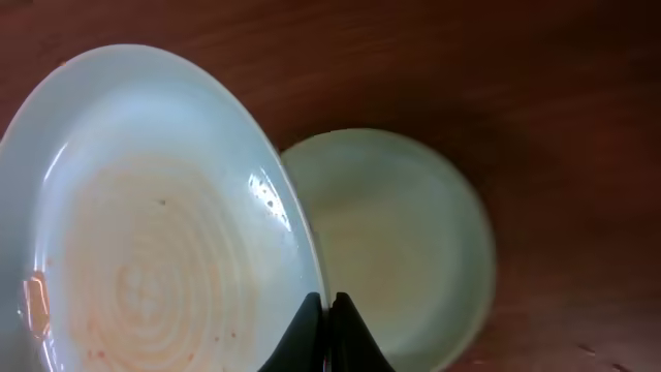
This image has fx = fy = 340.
**What is the Euclidean distance between the spot at (447, 62) and the spot at (435, 343), in centimetres? Answer in a sentence.**
I'd say 21.5 centimeters.

**Is the camera more than 10 centimeters away from the spot at (435, 343)?**
yes

**How far back from the lens is the spot at (421, 307), in centimetres? Tell me briefly.**
Estimated at 24.8 centimeters.

**How far away does the spot at (531, 30) sit from the point where this was shot, in centimetres? Tell me briefly.**
Roughly 25.6 centimeters.

